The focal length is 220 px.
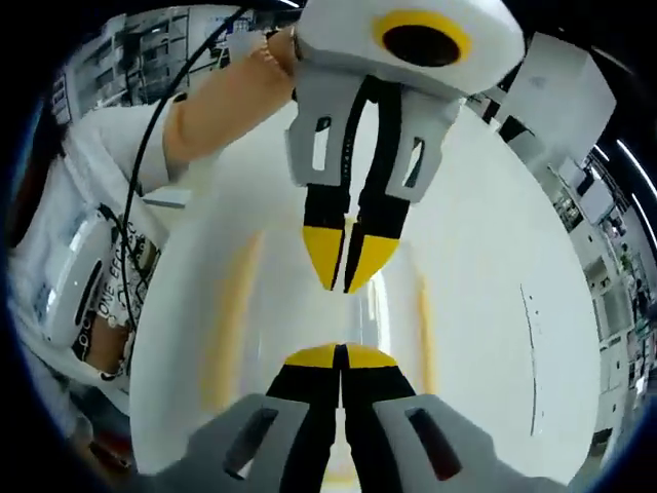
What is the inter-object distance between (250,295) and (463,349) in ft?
0.840

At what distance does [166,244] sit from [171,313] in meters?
0.096

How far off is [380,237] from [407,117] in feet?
0.214

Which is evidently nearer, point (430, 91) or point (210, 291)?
point (430, 91)

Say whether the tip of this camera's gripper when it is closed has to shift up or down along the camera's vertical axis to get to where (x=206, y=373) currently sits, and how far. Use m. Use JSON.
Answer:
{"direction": "down", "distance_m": 0.063}

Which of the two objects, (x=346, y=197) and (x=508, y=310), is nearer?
(x=346, y=197)

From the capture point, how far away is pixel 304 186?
0.103 metres

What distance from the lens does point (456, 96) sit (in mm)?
73

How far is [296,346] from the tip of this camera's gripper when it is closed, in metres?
0.091

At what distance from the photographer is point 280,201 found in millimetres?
288

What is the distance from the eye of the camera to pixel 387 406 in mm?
54

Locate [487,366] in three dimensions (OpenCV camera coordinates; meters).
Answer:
(0.192, 0.152, 0.204)

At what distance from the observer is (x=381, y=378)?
73 millimetres

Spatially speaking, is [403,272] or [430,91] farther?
[403,272]

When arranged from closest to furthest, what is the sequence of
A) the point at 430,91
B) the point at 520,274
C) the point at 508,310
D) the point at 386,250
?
the point at 430,91 → the point at 386,250 → the point at 508,310 → the point at 520,274

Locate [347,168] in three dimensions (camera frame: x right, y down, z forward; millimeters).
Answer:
(4, -41, 105)

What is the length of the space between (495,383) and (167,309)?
41.0 centimetres

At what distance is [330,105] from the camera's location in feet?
0.276

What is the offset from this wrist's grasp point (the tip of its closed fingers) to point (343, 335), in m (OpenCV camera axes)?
(-0.008, 0.031, 0.078)

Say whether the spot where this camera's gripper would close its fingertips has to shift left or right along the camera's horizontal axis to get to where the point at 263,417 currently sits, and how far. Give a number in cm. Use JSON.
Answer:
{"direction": "left", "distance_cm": 3.5}

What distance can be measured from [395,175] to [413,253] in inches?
7.82

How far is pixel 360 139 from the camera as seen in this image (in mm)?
437

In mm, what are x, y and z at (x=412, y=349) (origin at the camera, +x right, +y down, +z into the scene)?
(78, 108, 208)

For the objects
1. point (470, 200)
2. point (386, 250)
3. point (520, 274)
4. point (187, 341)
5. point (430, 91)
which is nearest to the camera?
point (430, 91)

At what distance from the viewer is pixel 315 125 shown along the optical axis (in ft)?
0.293

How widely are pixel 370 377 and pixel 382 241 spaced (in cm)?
7.0

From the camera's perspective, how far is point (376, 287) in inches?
9.60
